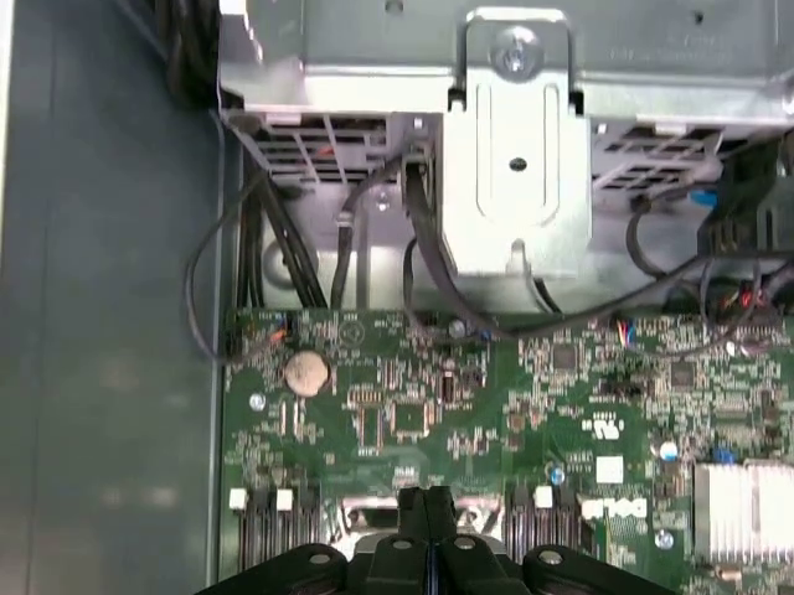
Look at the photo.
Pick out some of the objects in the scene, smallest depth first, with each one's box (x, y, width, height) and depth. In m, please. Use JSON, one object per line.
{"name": "silver metal bracket", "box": [439, 7, 152, 269], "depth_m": 0.159}
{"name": "black cable", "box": [404, 164, 299, 176], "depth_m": 0.166}
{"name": "black cable", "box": [184, 171, 85, 195], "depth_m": 0.215}
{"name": "black cable", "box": [627, 260, 135, 99], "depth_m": 0.226}
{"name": "silver heat sink", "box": [695, 465, 99, 99], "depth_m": 0.227}
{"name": "black memory slot", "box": [249, 509, 16, 59], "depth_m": 0.228}
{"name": "black cable", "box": [762, 262, 32, 40], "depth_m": 0.228}
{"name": "black cable", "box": [625, 183, 90, 115], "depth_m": 0.229}
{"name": "black cable", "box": [402, 238, 30, 98], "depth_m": 0.230}
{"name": "green circuit board", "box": [220, 310, 574, 285], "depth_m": 0.235}
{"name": "black cable", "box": [531, 278, 32, 36], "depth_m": 0.241}
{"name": "black cable", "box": [330, 154, 73, 156], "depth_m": 0.249}
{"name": "black cable", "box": [236, 202, 15, 107], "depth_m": 0.251}

